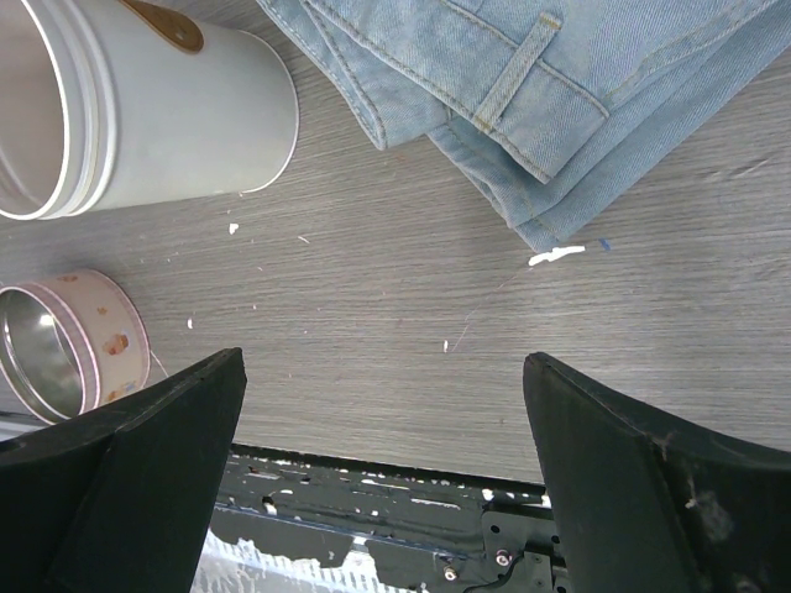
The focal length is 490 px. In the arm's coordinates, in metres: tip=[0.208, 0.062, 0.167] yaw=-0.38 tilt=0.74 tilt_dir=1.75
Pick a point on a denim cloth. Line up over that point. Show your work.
Denim cloth: at (553, 99)
Going straight down, the gripper lands at: (502, 269)
Error right in the image ≈ 0.027 m
Error up in the image ≈ 0.088 m
Image right, in the arm's axes = (cos(yaw), sin(yaw)) = (cos(-0.38), sin(-0.38)) = (0.929, -0.371)
Image up, in the arm's axes = (-sin(yaw), cos(yaw)) = (0.371, 0.929)
Move = error right × image right + error up × image up = 0.027 × (0.929, -0.371) + 0.088 × (0.371, 0.929) = (0.058, 0.072) m
New position = tip + move = (0.208, 0.062) + (0.058, 0.072) = (0.266, 0.134) m
Distance to move = √(0.058² + 0.072²) = 0.092 m
Lined up to begin with (within 0.02 m)? 0.092 ≥ 0.02, so no
